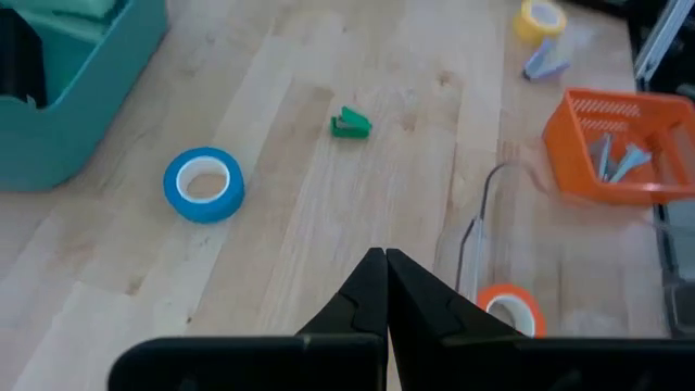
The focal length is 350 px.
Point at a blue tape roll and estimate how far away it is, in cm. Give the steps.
Pixel: (201, 161)
Edges: (164, 192), (242, 179)
Size in the image = √((242 - 164)² + (192 - 179)²) = 79 px
Real size ≈ 6.2 cm
Distance = focal length × real size / size in the image = 350 × 6.2 / 79 = 27.5 cm
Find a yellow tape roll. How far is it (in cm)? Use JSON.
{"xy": [541, 20], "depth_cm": 44.9}
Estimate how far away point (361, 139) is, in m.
0.360
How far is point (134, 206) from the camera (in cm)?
29.7
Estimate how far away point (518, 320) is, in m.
0.286
